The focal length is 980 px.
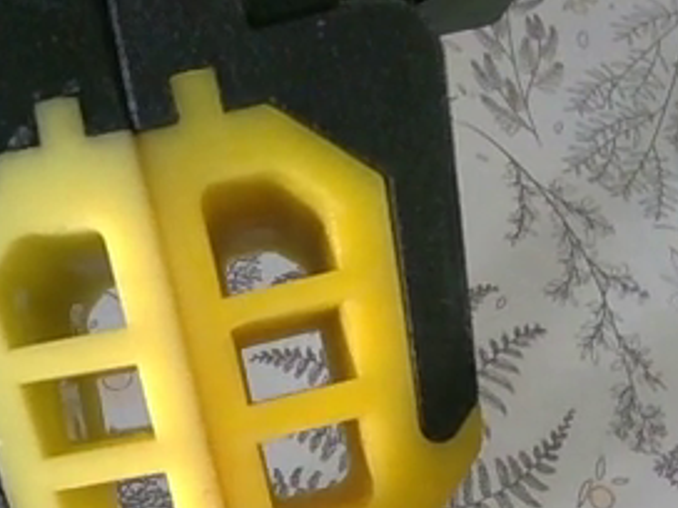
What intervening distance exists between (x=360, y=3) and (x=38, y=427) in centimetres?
4.6

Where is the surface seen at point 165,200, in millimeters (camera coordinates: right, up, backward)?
(-15, 4, -84)

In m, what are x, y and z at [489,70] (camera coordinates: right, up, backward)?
(0.054, 0.065, -0.370)

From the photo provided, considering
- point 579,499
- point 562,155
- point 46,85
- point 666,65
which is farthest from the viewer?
point 666,65

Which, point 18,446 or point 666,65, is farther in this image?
point 666,65

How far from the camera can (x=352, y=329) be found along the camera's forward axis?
0.089 metres

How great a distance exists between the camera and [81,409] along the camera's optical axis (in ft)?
0.309

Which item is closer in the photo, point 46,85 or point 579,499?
point 46,85

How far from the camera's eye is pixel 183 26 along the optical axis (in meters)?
0.082

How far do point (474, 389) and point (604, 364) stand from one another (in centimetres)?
22.7

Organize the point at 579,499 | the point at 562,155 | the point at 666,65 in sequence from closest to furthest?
the point at 579,499 → the point at 562,155 → the point at 666,65

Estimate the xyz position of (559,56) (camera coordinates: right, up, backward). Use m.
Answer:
(0.080, 0.072, -0.381)

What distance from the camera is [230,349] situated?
0.087 meters

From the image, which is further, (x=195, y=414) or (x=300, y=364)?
(x=300, y=364)

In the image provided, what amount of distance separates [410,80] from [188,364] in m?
0.031

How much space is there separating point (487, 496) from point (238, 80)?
0.705 feet

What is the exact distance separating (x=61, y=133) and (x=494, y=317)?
241mm

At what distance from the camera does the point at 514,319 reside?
1.019ft

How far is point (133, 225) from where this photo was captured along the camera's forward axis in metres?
0.083

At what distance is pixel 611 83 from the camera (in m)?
0.378

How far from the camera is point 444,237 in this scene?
89 millimetres

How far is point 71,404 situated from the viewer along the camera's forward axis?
0.305ft
